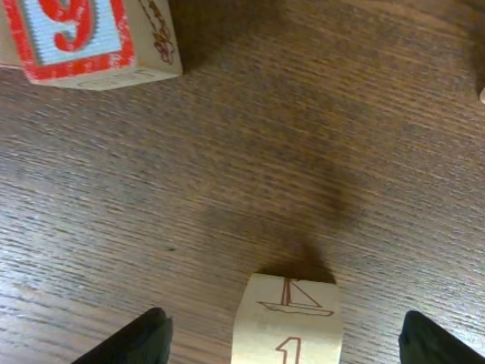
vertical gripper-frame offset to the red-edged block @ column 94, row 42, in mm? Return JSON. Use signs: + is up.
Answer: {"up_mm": 69}
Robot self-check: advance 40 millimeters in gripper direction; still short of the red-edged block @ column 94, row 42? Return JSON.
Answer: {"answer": false}
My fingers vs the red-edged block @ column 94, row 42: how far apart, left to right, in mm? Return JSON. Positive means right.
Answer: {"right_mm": -45}
